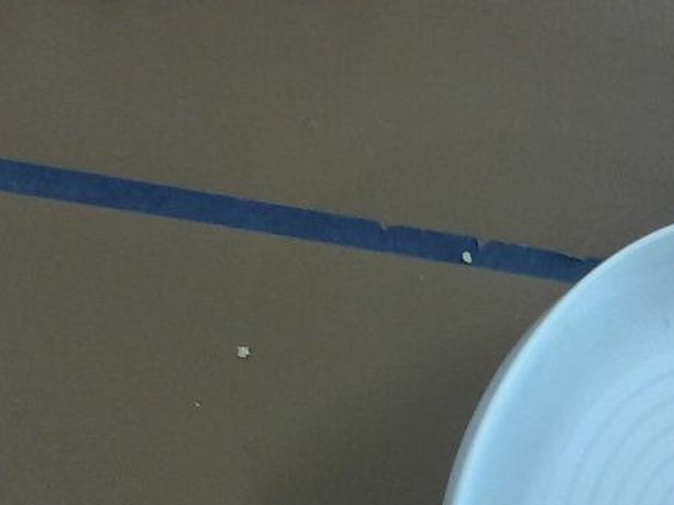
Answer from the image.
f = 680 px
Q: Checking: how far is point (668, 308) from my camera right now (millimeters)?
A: 192 millimeters.
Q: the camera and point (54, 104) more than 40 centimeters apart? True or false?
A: False.
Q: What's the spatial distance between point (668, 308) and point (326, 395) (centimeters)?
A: 12.1 centimeters.
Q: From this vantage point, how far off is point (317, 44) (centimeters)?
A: 25.4 centimeters.
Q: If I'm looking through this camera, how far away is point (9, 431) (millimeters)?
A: 237 millimeters.
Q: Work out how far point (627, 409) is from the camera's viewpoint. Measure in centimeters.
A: 19.1 centimeters.
